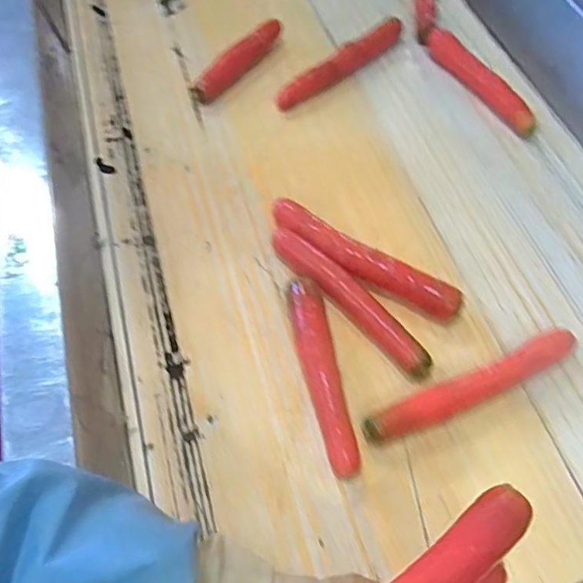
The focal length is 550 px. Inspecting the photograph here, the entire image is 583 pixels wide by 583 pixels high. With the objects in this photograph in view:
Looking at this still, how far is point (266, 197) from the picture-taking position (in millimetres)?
715

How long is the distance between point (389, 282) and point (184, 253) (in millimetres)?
238

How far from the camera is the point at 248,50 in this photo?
2.834 ft

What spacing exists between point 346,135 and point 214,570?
2.089ft

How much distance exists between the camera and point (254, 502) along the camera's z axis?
492mm

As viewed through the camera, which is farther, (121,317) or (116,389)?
(121,317)

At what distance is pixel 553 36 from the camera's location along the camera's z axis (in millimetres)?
805

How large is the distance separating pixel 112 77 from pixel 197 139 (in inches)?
7.35

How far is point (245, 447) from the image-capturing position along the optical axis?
0.520 metres

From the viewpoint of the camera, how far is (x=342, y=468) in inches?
19.63

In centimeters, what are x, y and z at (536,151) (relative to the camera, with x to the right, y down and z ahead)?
(33.5, -19.1, 80.0)

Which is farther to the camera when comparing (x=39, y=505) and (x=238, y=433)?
(x=238, y=433)

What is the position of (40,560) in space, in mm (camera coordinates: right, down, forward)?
(-129, 138, 266)

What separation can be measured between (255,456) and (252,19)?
757mm

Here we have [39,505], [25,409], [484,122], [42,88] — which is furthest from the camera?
[484,122]

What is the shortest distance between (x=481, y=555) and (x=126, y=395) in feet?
1.134

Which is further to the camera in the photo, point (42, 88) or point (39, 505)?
point (42, 88)

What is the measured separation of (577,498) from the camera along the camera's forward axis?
20.32 inches

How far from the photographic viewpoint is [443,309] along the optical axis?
1.992 feet

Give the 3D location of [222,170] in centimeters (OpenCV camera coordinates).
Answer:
(-9.3, -16.0, 73.9)

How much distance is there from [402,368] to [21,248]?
396 millimetres

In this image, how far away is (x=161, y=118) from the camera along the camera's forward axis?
2.560 ft

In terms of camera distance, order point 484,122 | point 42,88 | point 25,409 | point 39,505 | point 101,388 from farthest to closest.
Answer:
point 484,122 > point 42,88 > point 101,388 > point 25,409 > point 39,505
